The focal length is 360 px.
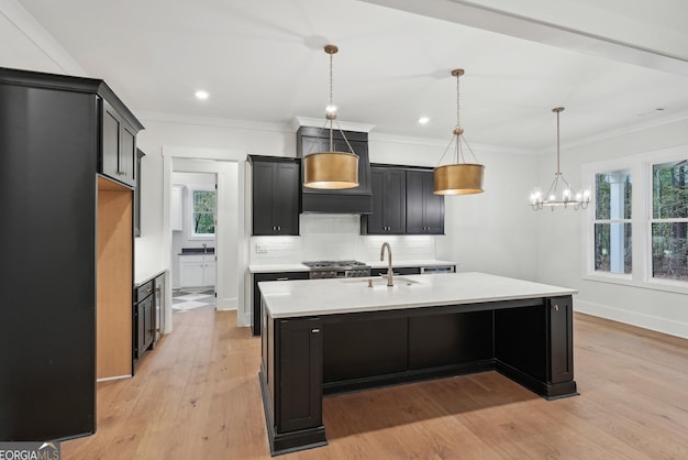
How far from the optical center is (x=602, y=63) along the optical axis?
3238 mm

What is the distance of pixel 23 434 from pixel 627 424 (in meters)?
3.93

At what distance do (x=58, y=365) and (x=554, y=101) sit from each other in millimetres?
5228

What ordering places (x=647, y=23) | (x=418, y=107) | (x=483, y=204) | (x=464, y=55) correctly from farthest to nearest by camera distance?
(x=483, y=204), (x=418, y=107), (x=464, y=55), (x=647, y=23)

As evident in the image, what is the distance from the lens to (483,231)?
6324mm

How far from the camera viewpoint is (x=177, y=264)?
7.69 m

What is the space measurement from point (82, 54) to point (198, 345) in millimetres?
3121

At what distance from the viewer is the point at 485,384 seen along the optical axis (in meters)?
3.11

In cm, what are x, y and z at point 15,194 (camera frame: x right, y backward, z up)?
(-197, -213, 21)

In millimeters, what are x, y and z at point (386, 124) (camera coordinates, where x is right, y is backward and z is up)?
(611, -5178, 1517)

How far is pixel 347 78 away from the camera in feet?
11.7

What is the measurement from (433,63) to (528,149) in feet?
13.8

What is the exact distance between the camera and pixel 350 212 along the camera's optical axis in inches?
197

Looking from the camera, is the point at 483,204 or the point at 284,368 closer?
the point at 284,368

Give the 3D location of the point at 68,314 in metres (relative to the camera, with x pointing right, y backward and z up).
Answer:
(-1.75, -2.26, -0.53)

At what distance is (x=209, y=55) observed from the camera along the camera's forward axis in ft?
10.1

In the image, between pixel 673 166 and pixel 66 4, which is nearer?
pixel 66 4

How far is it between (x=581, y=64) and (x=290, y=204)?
11.4ft

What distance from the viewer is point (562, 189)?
6201mm

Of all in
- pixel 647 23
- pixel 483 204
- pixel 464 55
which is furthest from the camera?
pixel 483 204

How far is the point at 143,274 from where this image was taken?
13.3ft

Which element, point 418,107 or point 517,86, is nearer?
point 517,86

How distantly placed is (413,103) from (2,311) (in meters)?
4.12
